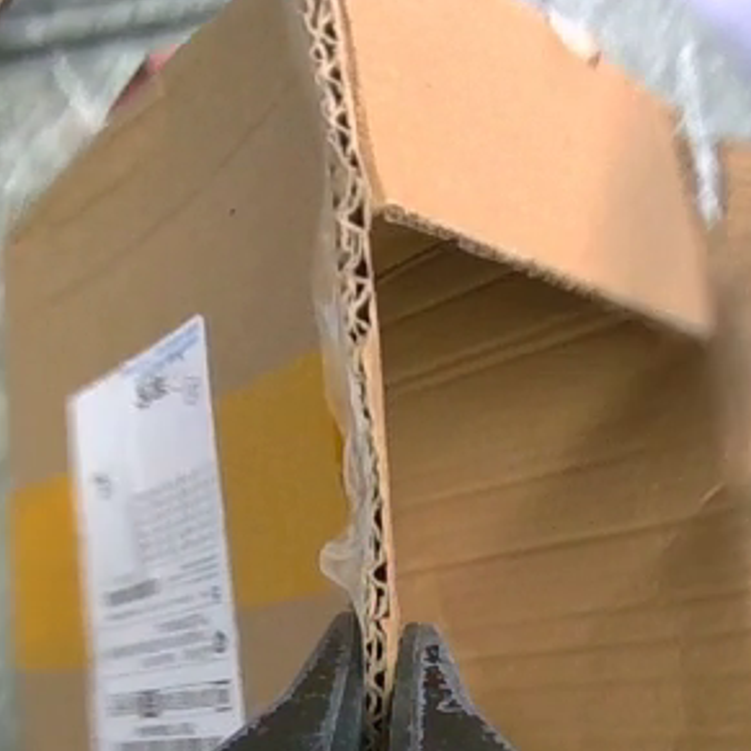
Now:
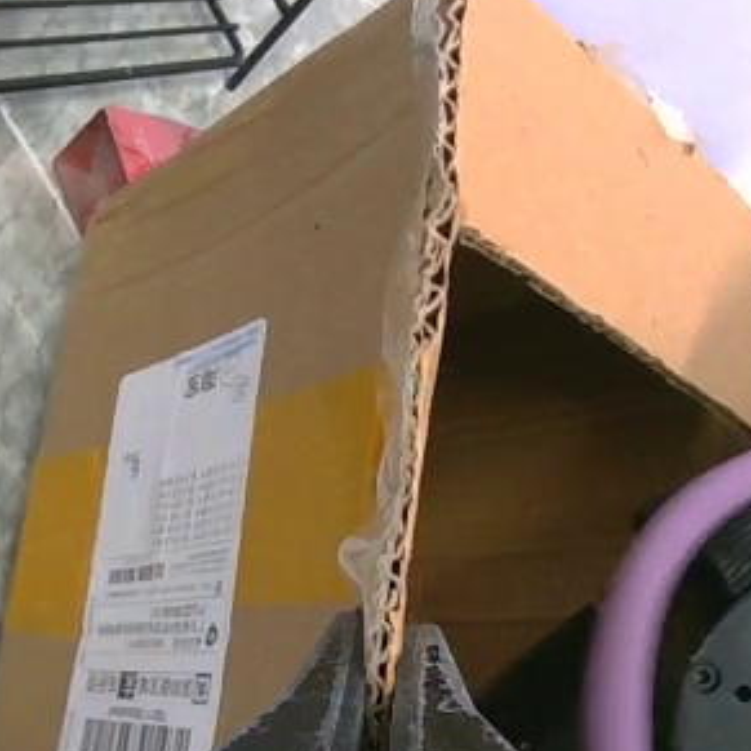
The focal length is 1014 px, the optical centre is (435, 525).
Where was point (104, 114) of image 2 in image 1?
[147, 66]
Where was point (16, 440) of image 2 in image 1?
hidden
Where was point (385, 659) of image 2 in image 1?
moved
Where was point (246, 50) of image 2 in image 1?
out of view
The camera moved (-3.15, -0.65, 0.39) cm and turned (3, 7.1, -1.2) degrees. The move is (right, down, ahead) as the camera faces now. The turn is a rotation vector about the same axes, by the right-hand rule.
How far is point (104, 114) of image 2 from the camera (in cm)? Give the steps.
In image 1: (147, 66)
Lens distortion: small
Without the rotation = (147, 66) rotated by (-3, -7.1, 1.2) degrees = (23, 103)
Parallax in x = 23 − 104 = -81 px
Pixels from centre = 23 − 435 = -412 px
Depth = (focal length × move right − pixels from centre × move ahead) ÷ parallax = (1014 × (-3.15) − (-412) × 0.39) ÷ (-81) = (-3194.1 − (-160.68)) ÷ (-81) = -3033.42 ÷ (-81) = 37.4 cm
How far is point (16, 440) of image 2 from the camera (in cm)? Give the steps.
In image 1: hidden, so can't triangulate
Depth by eye ≈ 35.8 cm
